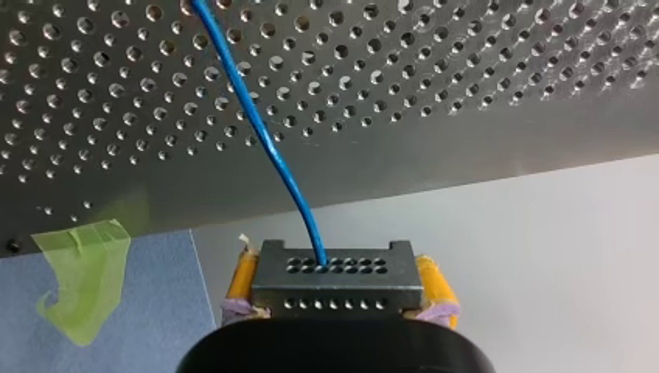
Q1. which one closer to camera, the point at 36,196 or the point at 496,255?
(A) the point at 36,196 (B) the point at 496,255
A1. (A) the point at 36,196

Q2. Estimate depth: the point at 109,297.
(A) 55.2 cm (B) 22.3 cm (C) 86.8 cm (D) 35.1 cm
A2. (D) 35.1 cm

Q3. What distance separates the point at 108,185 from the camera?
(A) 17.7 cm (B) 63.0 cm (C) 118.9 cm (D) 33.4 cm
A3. (D) 33.4 cm

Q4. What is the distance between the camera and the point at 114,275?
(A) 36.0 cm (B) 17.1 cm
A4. (A) 36.0 cm

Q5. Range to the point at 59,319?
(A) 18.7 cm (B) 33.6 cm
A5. (B) 33.6 cm

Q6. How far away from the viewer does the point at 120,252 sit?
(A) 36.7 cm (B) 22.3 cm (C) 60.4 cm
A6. (A) 36.7 cm

